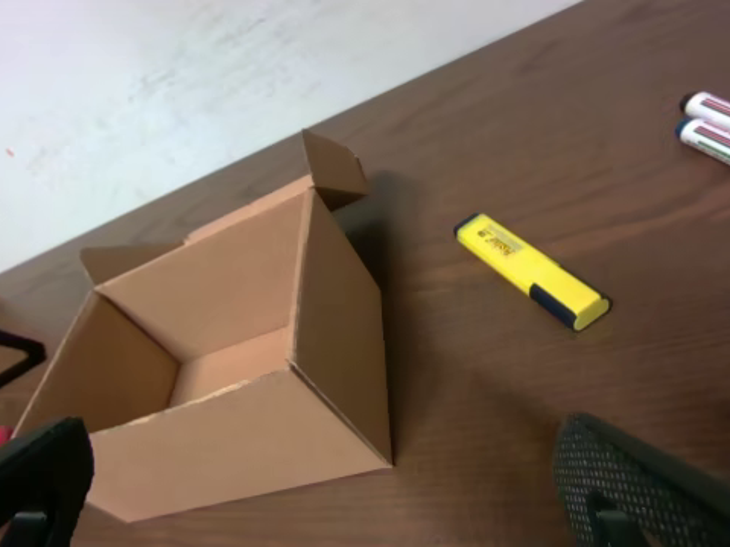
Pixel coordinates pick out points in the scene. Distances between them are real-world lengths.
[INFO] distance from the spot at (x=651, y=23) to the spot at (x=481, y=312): 31.8 cm
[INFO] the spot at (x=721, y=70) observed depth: 35.7 cm
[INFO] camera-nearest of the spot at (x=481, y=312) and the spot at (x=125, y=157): the spot at (x=481, y=312)
